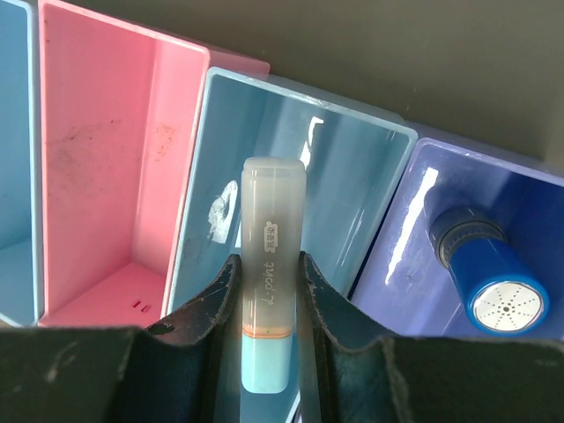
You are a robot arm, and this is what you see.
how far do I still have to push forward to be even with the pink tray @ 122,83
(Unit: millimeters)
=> 88 millimeters
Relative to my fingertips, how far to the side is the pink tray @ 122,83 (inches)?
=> 3.2 inches to the left
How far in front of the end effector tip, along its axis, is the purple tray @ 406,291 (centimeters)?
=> 1.4 centimeters
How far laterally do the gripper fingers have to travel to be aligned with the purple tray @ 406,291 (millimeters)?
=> 76 millimeters to the right
